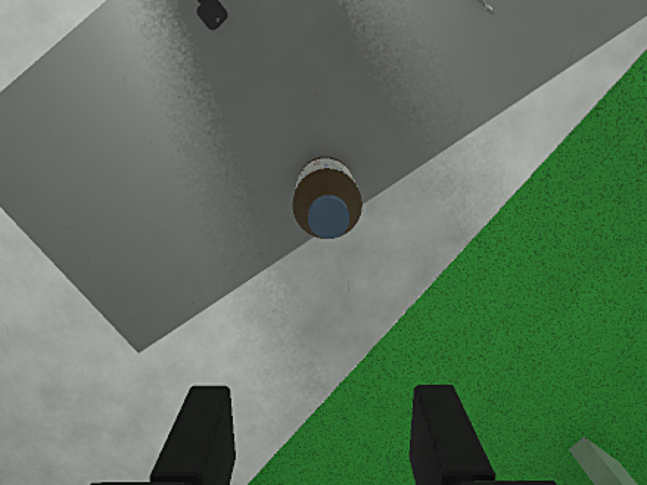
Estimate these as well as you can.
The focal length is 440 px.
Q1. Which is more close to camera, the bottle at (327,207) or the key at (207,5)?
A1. the bottle

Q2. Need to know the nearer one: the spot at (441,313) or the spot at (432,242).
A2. the spot at (432,242)

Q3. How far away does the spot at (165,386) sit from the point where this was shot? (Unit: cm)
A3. approx. 52.5 cm

